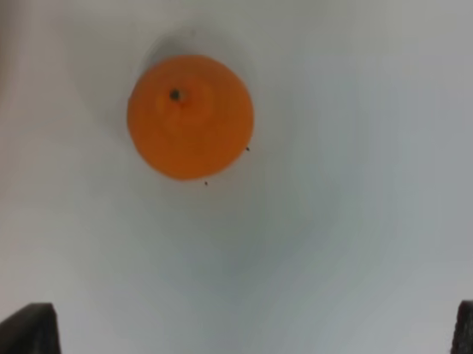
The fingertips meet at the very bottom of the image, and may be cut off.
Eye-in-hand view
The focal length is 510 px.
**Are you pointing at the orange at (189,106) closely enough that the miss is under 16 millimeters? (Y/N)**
N

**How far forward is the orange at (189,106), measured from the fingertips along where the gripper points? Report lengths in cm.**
21.1 centimeters

